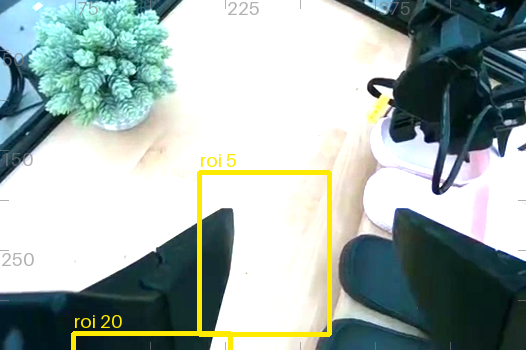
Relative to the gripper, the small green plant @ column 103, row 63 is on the left.
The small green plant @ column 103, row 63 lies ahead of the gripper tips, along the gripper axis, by 25.3 cm.
